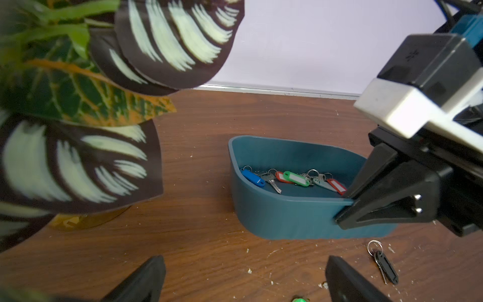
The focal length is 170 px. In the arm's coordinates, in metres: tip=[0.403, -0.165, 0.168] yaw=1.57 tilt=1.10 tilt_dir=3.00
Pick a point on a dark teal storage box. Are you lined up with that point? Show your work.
Dark teal storage box: pixel (292, 215)
Spot straight below the gripper: (211, 277)
Gap right in the picture ≈ 0.062 m
Gap up in the picture ≈ 0.042 m
Picture right, in the arm's axes = (cos(yaw), sin(yaw)) = (cos(1.57), sin(1.57)) = (0.001, 1.000)
Picture up, in the arm's axes = (-sin(yaw), cos(yaw)) = (-1.000, 0.001)
Move = gap right × picture right + gap up × picture up = 0.062 × (0.001, 1.000) + 0.042 × (-1.000, 0.001) = (-0.042, 0.062) m
New position = tip + move = (0.403, -0.165) + (-0.042, 0.062) = (0.361, -0.103) m
Length of the move = √((-0.042)² + 0.062²) = 0.075 m
Lined up (within 0.02 m)? 0.075 ≥ 0.02, so no
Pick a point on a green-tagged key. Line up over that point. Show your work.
Green-tagged key: pixel (290, 176)
Spot straight below the gripper: (211, 277)
Gap right in the picture ≈ 0.120 m
Gap up in the picture ≈ 0.137 m
Picture right, in the arm's axes = (cos(yaw), sin(yaw)) = (cos(1.57), sin(1.57)) = (0.001, 1.000)
Picture up, in the arm's axes = (-sin(yaw), cos(yaw)) = (-1.000, 0.001)
Move = gap right × picture right + gap up × picture up = 0.120 × (0.001, 1.000) + 0.137 × (-1.000, 0.001) = (-0.137, 0.120) m
New position = tip + move = (0.403, -0.165) + (-0.137, 0.120) = (0.266, -0.045) m
Length of the move = √((-0.137)² + 0.120²) = 0.182 m
Already lined up (within 0.02 m)? 0.182 ≥ 0.02, so no
